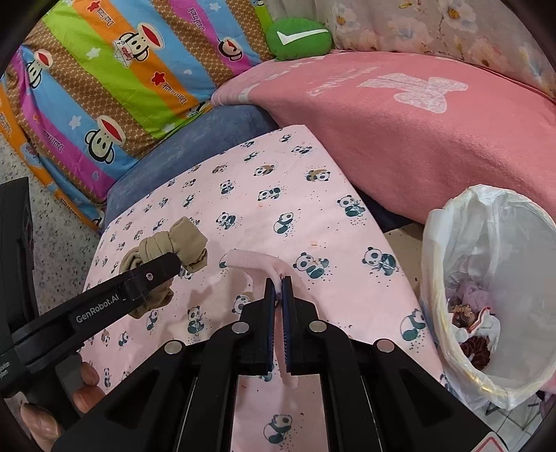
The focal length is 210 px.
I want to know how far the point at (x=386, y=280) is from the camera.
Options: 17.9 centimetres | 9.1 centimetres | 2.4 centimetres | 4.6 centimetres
17.9 centimetres
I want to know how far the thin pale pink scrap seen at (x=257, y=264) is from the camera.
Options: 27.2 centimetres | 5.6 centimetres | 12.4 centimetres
12.4 centimetres
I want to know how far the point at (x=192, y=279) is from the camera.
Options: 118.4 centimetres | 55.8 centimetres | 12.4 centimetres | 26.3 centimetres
26.3 centimetres
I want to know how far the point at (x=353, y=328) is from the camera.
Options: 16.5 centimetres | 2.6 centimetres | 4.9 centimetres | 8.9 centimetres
16.5 centimetres
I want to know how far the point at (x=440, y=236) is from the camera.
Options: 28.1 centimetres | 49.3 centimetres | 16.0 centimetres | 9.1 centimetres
16.0 centimetres
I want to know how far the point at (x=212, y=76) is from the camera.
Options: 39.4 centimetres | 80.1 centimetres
80.1 centimetres
